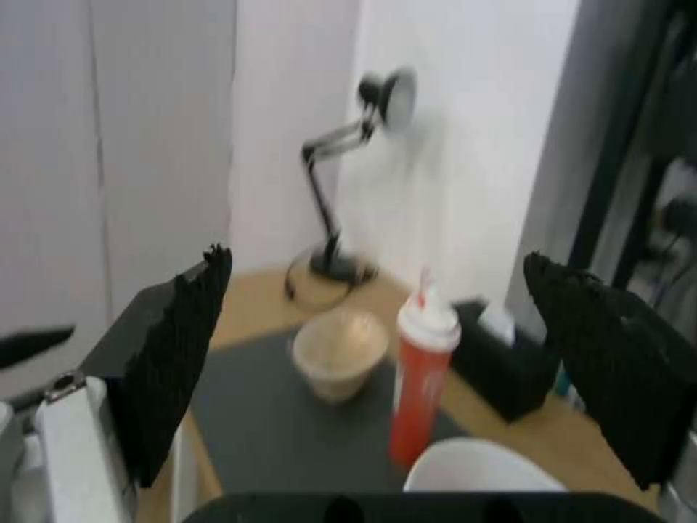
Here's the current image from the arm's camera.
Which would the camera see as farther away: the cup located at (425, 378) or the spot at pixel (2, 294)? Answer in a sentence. Of the cup located at (425, 378) and the spot at pixel (2, 294), the camera is farther from the spot at pixel (2, 294).
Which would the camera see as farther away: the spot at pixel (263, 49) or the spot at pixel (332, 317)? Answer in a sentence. Of the spot at pixel (263, 49) and the spot at pixel (332, 317), the camera is farther from the spot at pixel (263, 49).
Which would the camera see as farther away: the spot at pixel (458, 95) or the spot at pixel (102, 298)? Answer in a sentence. Of the spot at pixel (458, 95) and the spot at pixel (102, 298), the camera is farther from the spot at pixel (102, 298).
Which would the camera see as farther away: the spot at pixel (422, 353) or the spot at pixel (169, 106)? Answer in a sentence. Of the spot at pixel (422, 353) and the spot at pixel (169, 106), the camera is farther from the spot at pixel (169, 106).
